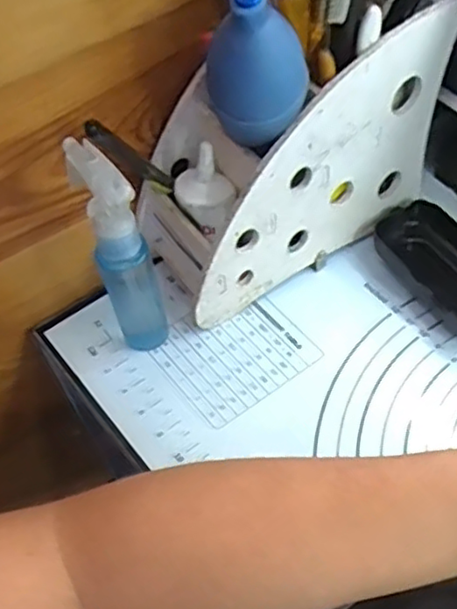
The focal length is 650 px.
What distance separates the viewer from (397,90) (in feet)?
1.275

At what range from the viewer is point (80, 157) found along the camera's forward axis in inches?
13.17

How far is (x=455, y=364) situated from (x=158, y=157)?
0.731ft

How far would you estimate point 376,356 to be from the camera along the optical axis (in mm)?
408

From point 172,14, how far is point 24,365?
0.240 m

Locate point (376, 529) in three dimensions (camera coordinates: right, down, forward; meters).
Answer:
(0.063, 0.096, 0.257)

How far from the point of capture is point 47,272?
1.419 ft

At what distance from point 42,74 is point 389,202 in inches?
8.99

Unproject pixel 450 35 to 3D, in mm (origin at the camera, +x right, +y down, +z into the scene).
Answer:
(122, -140, 383)

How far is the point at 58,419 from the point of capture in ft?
1.720

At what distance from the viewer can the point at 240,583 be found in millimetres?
264

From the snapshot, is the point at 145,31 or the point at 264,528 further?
the point at 145,31

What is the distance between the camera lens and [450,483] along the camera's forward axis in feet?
0.838

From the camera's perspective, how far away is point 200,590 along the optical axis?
0.267 m

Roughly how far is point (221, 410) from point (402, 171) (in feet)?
0.645

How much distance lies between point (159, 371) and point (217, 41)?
186 mm

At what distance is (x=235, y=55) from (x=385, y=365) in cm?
19.3

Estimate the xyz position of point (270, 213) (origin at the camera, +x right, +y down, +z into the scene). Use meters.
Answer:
(0.026, -0.048, 0.391)

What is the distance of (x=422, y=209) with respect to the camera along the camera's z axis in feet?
1.488
